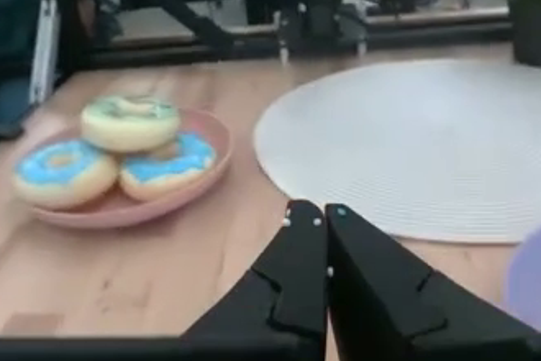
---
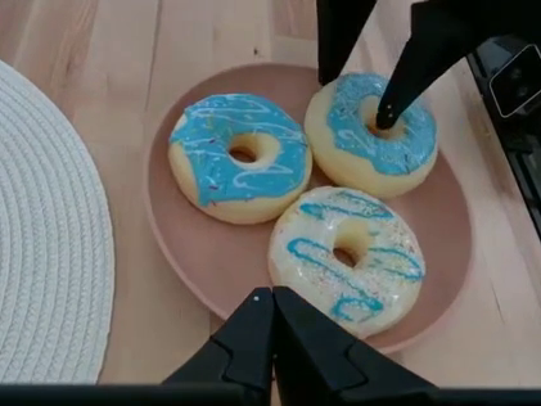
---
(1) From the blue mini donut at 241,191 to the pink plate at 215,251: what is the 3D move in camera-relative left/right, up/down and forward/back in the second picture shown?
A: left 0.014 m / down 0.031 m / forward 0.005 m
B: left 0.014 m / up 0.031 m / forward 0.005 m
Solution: A: left 0.014 m / down 0.031 m / forward 0.005 m
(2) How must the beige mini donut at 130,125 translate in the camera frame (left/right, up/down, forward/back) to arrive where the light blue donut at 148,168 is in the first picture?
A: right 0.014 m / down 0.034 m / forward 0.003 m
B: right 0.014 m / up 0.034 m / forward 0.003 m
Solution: A: right 0.014 m / down 0.034 m / forward 0.003 m
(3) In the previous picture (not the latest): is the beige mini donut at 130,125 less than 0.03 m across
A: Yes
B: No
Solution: B: No
